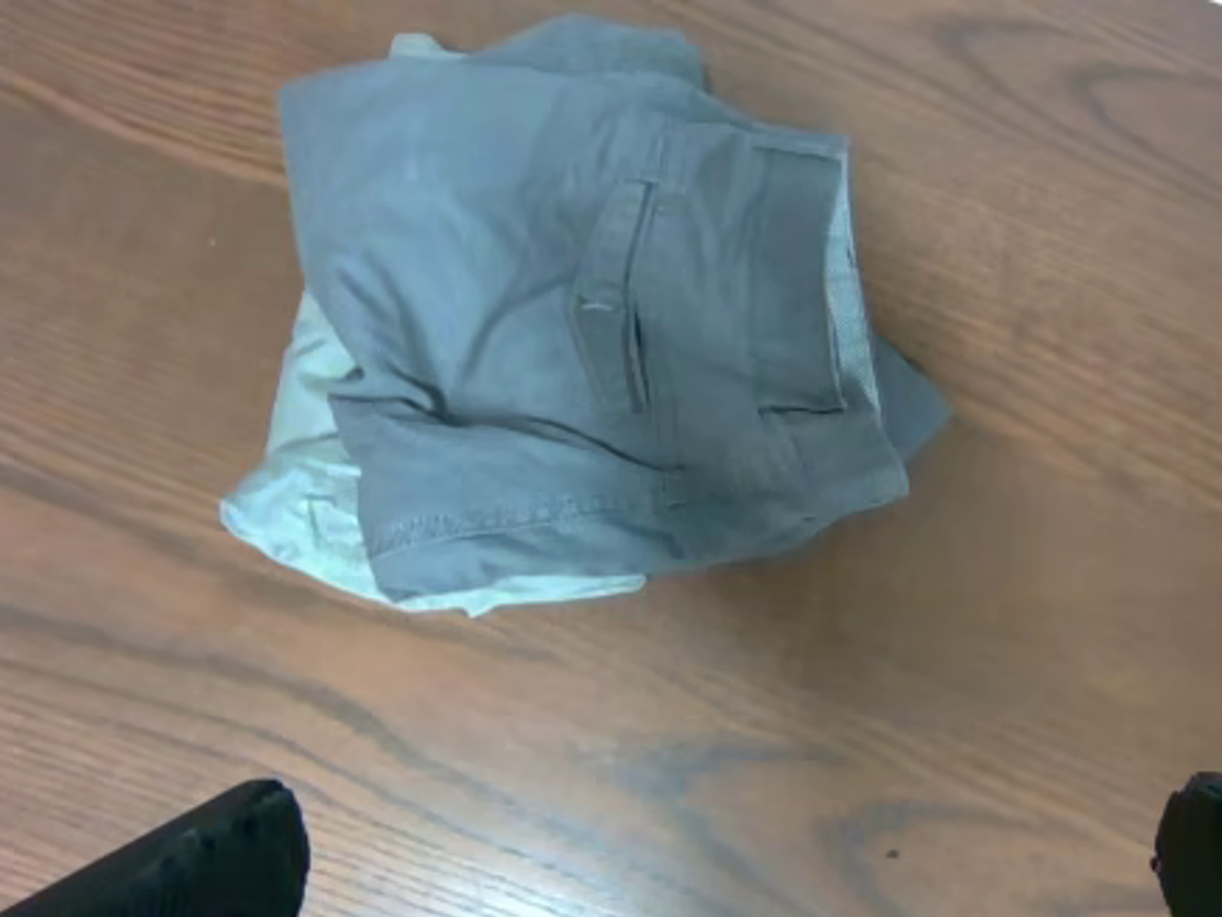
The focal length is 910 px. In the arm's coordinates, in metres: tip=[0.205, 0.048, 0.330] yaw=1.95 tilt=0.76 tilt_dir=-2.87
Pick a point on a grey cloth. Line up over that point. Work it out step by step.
Grey cloth: at (577, 261)
Spot straight below the gripper: (653, 789)
Offset right in the picture ≈ -0.046 m
Offset up in the picture ≈ 0.234 m
Picture right, in the arm's axes = (cos(yaw), sin(yaw)) = (cos(1.95), sin(1.95)) = (-0.370, 0.929)
Picture up, in the arm's axes = (-sin(yaw), cos(yaw)) = (-0.929, -0.370)
Move = offset right · picture right + offset up · picture up = -0.046 · (-0.370, 0.929) + 0.234 · (-0.929, -0.370) = (-0.200, -0.129) m
New position = tip + move = (0.205, 0.048) + (-0.200, -0.129) = (0.005, -0.081) m
Distance to move = √((-0.200)² + (-0.129)²) = 0.238 m
Lined up before the move (within 0.02 m)? 0.238 ≥ 0.02, so no
